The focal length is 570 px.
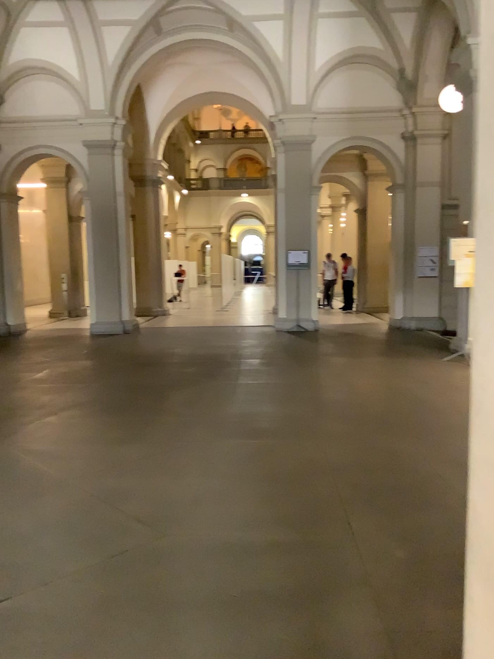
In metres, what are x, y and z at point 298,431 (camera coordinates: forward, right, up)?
(4.87, 0.44, -0.87)

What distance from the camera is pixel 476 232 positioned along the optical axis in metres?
0.97

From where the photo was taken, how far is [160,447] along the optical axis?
4524 mm

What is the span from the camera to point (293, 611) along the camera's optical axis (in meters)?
2.37

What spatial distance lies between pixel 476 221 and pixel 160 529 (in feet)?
8.64

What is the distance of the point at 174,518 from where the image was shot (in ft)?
10.6

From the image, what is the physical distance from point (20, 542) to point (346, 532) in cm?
173

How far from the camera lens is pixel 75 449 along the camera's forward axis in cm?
448

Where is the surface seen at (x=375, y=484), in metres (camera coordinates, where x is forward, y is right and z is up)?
(3.72, 0.84, -1.01)

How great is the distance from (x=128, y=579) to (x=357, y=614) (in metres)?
1.03

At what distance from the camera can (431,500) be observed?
346cm

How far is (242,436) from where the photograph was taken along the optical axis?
4.76 metres

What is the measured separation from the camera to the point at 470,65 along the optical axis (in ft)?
3.28

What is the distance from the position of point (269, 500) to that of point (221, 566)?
81 centimetres

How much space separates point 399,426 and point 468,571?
4.05m

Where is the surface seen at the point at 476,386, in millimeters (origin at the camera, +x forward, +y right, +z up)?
(1004, 406, -101)

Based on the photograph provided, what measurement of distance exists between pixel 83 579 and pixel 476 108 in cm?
253

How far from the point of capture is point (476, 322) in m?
1.01
